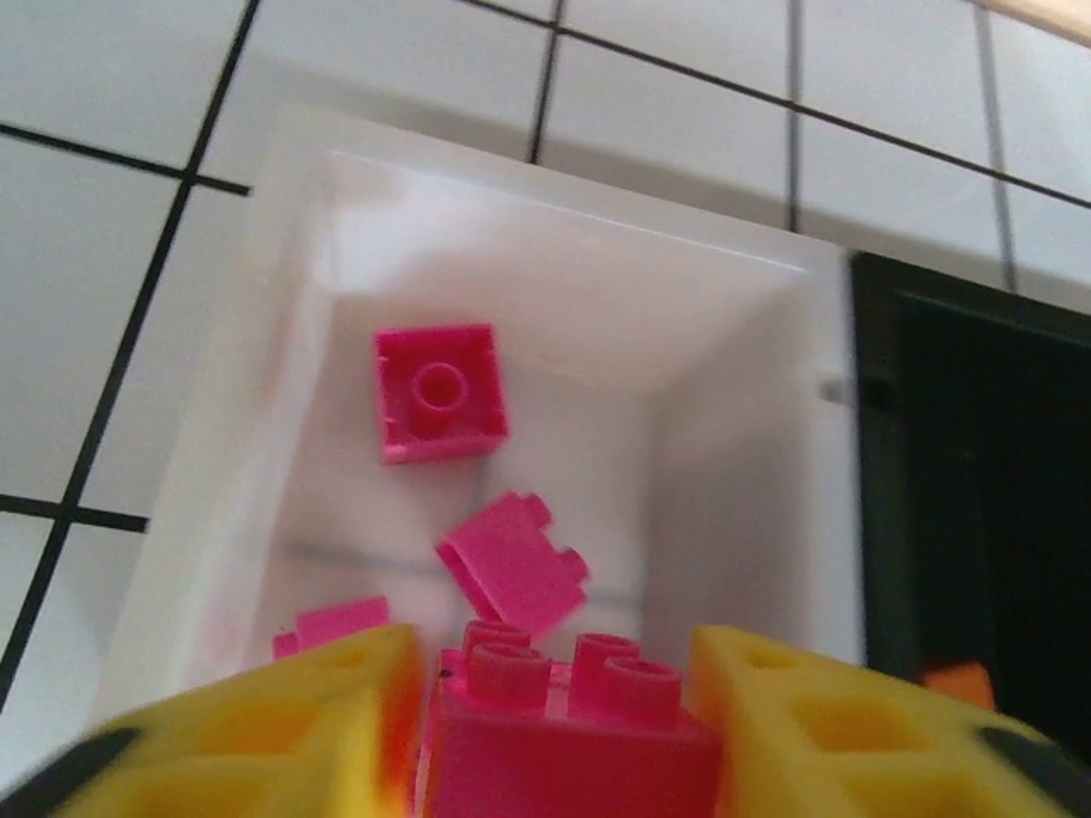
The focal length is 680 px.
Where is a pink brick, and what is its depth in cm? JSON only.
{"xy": [524, 748], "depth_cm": 7.2}
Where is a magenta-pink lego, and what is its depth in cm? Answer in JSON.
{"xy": [437, 374], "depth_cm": 17.3}
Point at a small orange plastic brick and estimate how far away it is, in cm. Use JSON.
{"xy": [964, 682], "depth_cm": 17.2}
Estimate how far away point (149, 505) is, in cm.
16.9
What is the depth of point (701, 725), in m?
0.079
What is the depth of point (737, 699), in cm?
7.3
